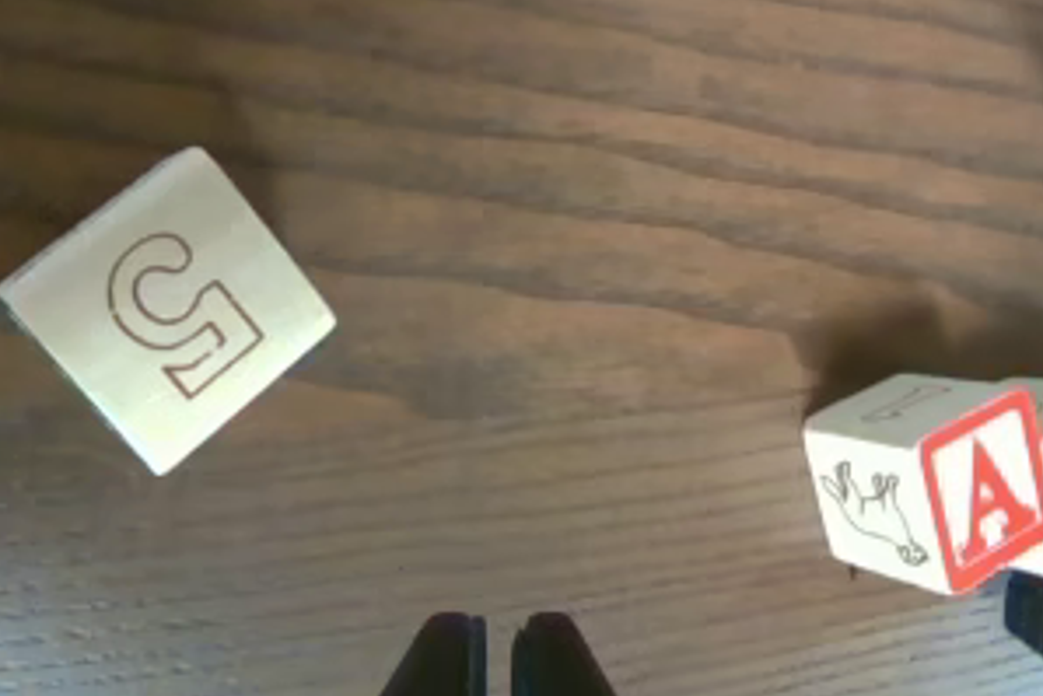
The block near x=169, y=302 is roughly 1.2 inches across.
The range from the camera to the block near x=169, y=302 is 5.5 inches.
